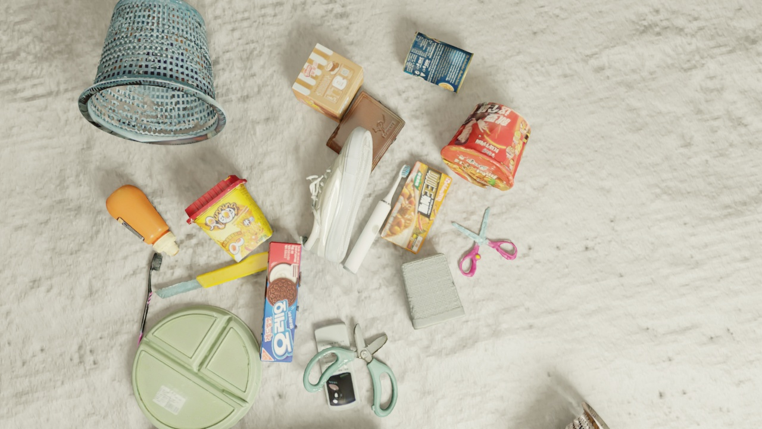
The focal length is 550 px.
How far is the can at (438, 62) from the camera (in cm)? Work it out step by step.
Edge pixels: (409, 51), (466, 74)
Actual size across the line of sight ≈ 11.1 cm
Size in the image = √((466 - 409)² + (74 - 51)²) = 61 px
Depth = focal length · actual size / size in the image = 550 · 11.1 / 61 = 100.1 cm
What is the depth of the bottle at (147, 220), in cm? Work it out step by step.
Edge pixels: (110, 194), (179, 250)
Actual size across the line of sight ≈ 15.7 cm
Size in the image = √((179 - 110)² + (250 - 194)²) = 89 px
Depth = focal length · actual size / size in the image = 550 · 15.7 / 89 = 97.0 cm
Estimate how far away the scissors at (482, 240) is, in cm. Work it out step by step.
Edge pixels: (458, 268), (516, 245)
Actual size across the line of sight ≈ 11.3 cm
Size in the image = √((516 - 458)² + (268 - 245)²) = 62 px
Depth = focal length · actual size / size in the image = 550 · 11.3 / 62 = 100.2 cm
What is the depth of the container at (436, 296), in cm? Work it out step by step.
Edge pixels: (421, 258), (440, 323)
Actual size across the line of sight ≈ 11.7 cm
Size in the image = √((440 - 421)² + (323 - 258)²) = 68 px
Depth = focal length · actual size / size in the image = 550 · 11.7 / 68 = 94.6 cm
